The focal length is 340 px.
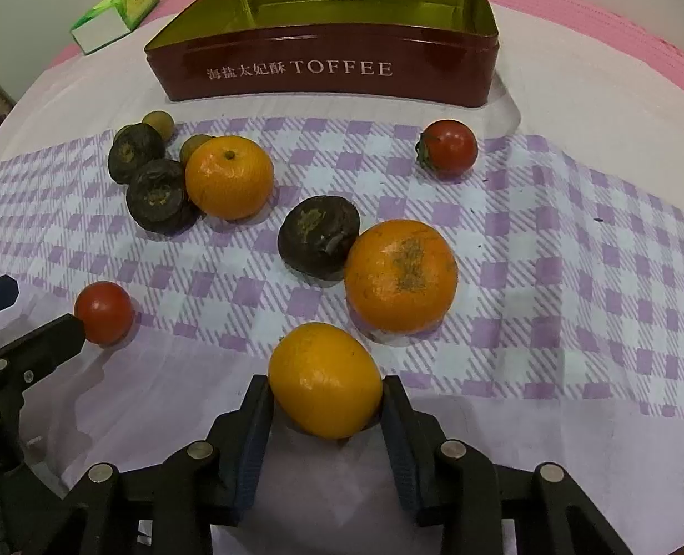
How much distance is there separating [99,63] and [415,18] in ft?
1.272

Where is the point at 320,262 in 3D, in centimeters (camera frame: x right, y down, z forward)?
(-0.8, -0.6, 13.3)

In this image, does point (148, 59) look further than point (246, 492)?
Yes

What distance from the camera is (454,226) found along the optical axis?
150mm

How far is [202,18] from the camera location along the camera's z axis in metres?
0.223

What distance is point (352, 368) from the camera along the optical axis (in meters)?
0.103

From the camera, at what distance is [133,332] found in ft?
0.476

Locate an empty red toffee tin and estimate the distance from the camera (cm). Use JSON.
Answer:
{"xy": [326, 71], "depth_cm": 18.0}

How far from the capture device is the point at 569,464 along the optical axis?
0.091m

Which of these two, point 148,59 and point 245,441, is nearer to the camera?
point 245,441

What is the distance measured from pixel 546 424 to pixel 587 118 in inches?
8.14

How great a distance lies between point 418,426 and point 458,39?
0.596 feet

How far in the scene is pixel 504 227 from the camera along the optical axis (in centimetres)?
14.6

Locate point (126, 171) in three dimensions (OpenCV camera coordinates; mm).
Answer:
(-125, -65, 166)

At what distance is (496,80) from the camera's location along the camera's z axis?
19.1cm

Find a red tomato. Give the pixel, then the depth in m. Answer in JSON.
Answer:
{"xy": [104, 312], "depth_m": 0.128}

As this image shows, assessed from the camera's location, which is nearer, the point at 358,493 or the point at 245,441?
the point at 245,441

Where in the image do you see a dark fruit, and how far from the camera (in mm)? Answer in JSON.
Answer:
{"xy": [317, 243], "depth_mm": 129}

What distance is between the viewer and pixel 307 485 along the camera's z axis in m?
0.110

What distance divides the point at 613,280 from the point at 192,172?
210 mm
